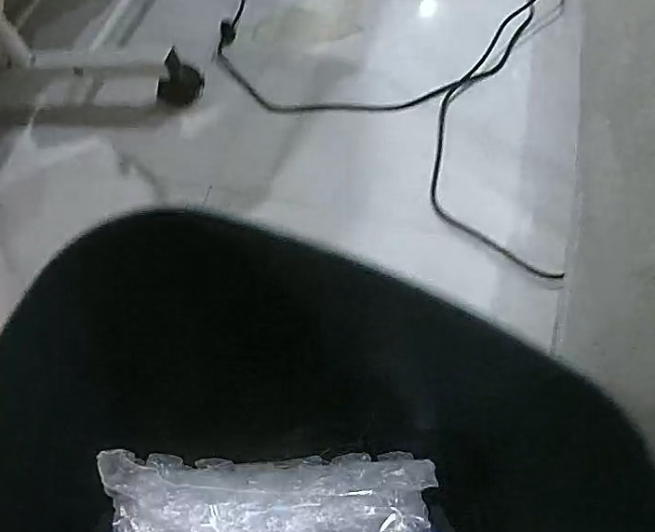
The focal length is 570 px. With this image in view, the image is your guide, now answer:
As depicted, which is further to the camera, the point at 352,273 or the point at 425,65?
the point at 425,65

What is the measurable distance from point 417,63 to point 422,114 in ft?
0.242

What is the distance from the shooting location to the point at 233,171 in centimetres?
53.8

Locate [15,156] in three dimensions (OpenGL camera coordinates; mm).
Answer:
(-357, 142, -591)

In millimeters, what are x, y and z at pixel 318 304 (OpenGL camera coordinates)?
(-3, -12, -181)

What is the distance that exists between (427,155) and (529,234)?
4.69 inches

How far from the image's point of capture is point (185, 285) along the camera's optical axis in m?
0.198

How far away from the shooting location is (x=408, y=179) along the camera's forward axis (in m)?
0.514

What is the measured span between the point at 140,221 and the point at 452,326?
0.338 feet

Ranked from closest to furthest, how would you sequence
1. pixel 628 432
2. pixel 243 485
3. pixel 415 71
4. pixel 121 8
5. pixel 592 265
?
1. pixel 243 485
2. pixel 628 432
3. pixel 592 265
4. pixel 415 71
5. pixel 121 8

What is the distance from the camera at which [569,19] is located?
0.593m

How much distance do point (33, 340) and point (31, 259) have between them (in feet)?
1.329

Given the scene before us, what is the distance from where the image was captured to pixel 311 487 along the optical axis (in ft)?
0.373

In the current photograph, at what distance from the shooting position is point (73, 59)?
0.559 m

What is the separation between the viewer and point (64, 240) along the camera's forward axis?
20.88 inches

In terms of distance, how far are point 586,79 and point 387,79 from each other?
0.710 feet

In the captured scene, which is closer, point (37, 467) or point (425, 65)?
point (37, 467)

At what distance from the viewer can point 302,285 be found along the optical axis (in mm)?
178

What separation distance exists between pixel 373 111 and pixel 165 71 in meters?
0.210

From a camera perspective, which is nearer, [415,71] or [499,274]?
[499,274]

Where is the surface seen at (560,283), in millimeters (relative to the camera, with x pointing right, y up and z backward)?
(196, -8, -455)

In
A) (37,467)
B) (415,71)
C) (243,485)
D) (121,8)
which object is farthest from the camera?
(121,8)

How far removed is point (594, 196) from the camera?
317mm
